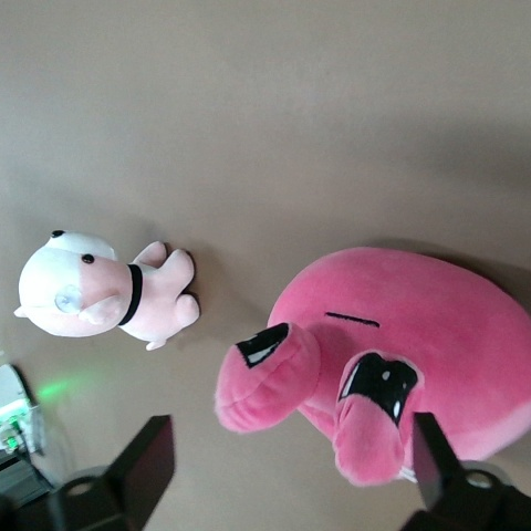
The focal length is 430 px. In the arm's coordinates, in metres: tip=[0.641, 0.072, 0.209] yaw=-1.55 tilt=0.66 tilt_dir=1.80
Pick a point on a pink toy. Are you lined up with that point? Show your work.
Pink toy: at (378, 336)
Where the gripper would land if lowered straight down: (343, 386)
Error right in the picture ≈ -0.004 m
Error up in the picture ≈ 0.009 m
Picture right, in the arm's axes = (cos(yaw), sin(yaw)) = (cos(-1.55), sin(-1.55)) = (0.021, -1.000)
Picture up, in the arm's axes = (-sin(yaw), cos(yaw)) = (1.000, 0.021)
Move = error right · picture right + error up · picture up = -0.004 · (0.021, -1.000) + 0.009 · (1.000, 0.021) = (0.009, 0.004) m
Target = tip + move = (0.641, 0.072) + (0.009, 0.004) = (0.650, 0.076) m
Distance to move = √(0.009² + 0.004²) = 0.010 m
Lined up (within 0.02 m)? 0.010 < 0.02, so yes
